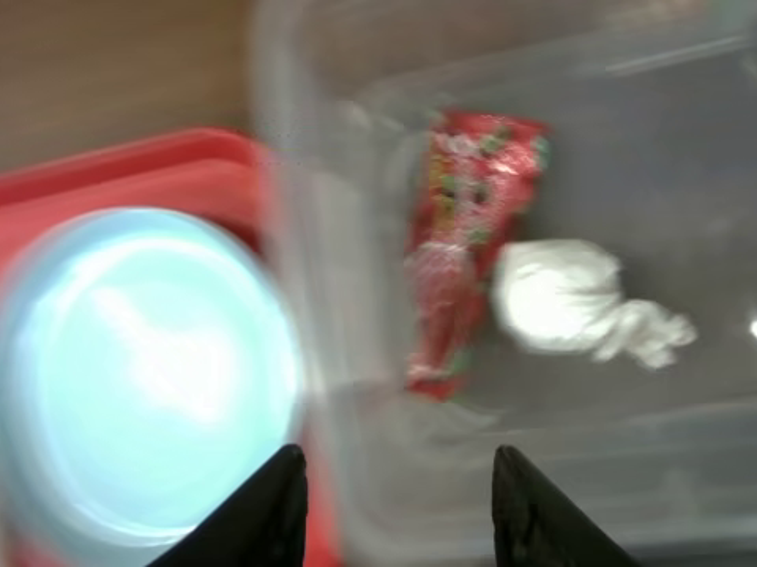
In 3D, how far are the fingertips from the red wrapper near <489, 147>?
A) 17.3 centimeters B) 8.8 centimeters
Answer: A
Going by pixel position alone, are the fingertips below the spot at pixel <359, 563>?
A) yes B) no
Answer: B
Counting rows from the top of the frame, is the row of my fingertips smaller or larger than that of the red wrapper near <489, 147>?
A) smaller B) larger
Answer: B
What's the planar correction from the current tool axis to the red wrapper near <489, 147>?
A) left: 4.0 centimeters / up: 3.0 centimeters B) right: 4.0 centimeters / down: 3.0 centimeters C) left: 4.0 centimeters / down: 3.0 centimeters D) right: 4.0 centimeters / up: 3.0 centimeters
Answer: D
